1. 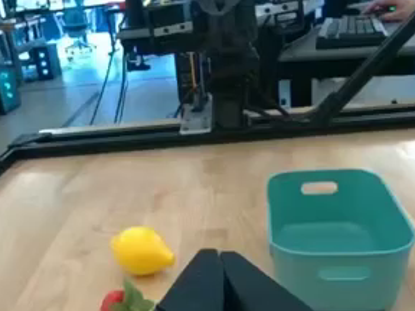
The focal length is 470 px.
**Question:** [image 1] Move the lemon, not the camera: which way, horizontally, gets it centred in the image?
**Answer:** right

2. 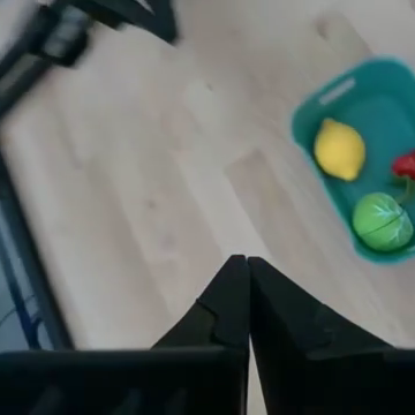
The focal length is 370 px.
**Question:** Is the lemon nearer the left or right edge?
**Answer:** right

